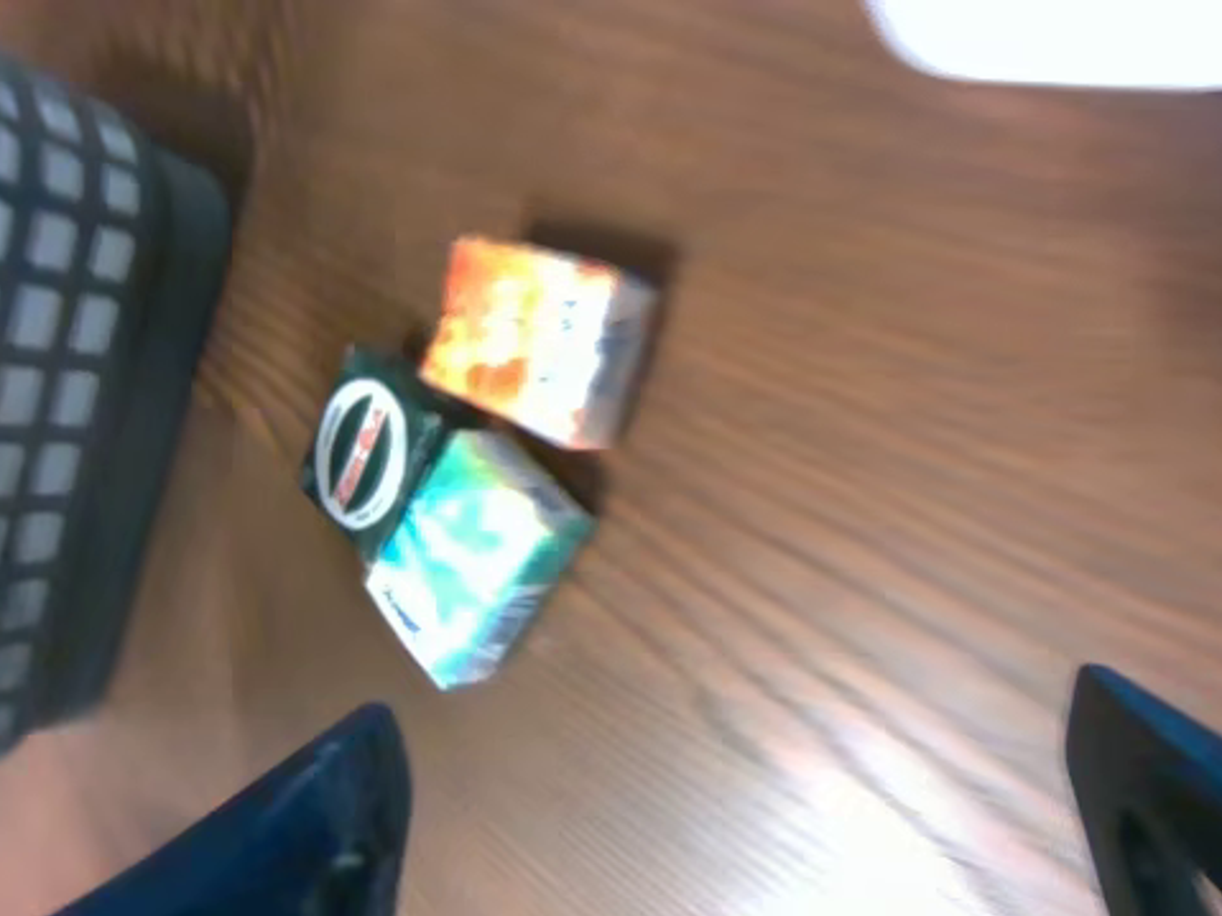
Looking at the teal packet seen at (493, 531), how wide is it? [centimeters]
My estimate is 6 centimeters.
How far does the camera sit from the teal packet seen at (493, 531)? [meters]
I'd estimate 0.26 meters.
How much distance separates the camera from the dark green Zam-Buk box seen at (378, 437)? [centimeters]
Depth: 30 centimeters.
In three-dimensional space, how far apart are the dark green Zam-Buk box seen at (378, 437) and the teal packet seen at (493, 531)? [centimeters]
They're about 7 centimeters apart.
